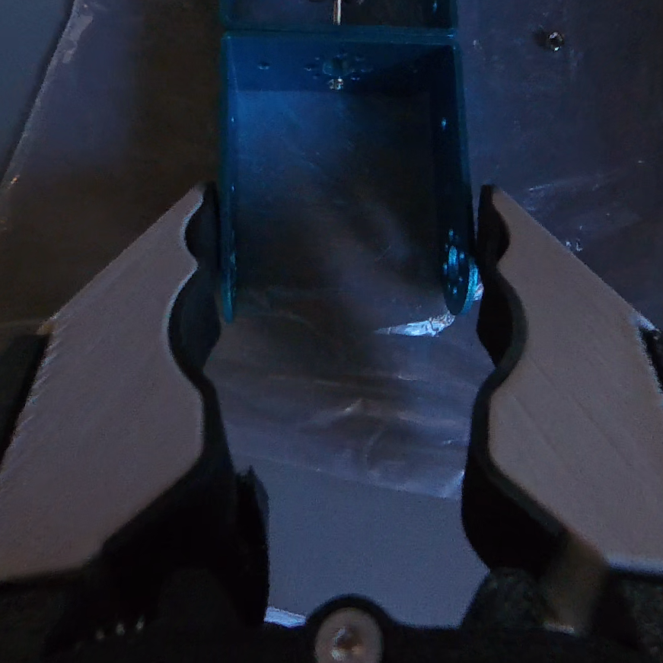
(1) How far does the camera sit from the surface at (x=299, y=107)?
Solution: 6.2 inches
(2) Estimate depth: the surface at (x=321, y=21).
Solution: 6.3 inches
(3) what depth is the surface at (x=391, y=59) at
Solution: 5.6 inches
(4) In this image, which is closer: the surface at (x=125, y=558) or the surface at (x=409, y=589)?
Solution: The surface at (x=125, y=558)
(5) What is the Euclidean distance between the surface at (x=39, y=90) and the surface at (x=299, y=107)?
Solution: 2.6 inches
